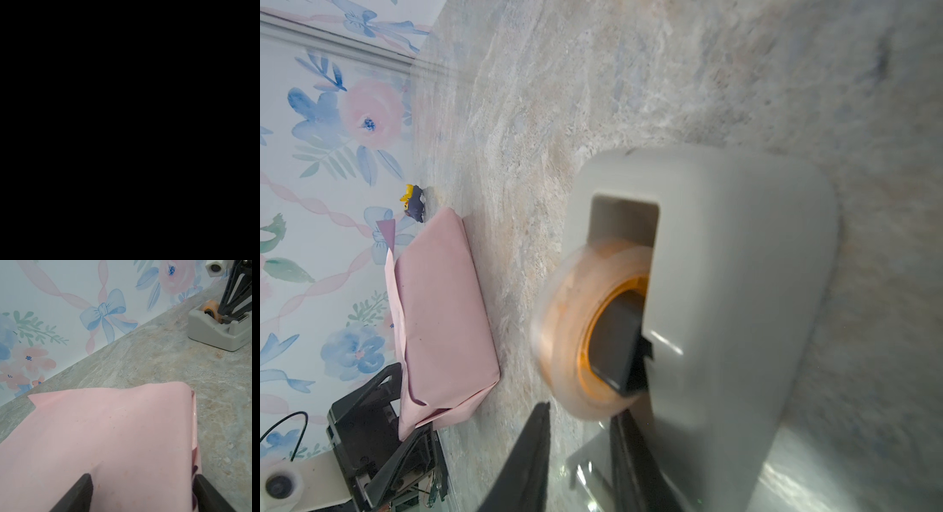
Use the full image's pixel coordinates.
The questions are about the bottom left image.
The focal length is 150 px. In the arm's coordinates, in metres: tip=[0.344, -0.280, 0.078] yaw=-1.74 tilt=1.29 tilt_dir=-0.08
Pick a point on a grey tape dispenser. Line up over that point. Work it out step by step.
Grey tape dispenser: pixel (218, 333)
Going straight down, the gripper lands at: (143, 482)
Error right in the image ≈ 0.128 m
Error up in the image ≈ 0.233 m
Image right, in the arm's axes = (cos(yaw), sin(yaw)) = (cos(-1.74), sin(-1.74)) = (-0.168, -0.986)
Image up, in the arm's axes = (-sin(yaw), cos(yaw)) = (0.986, -0.168)
Move = error right · image right + error up · image up = 0.128 · (-0.168, -0.986) + 0.233 · (0.986, -0.168) = (0.208, -0.165) m
Target = tip + move = (0.344, -0.280) + (0.208, -0.165) = (0.552, -0.445) m
Distance to move = √(0.208² + (-0.165)²) = 0.265 m
Already lined up (within 0.02 m)? 0.265 ≥ 0.02, so no
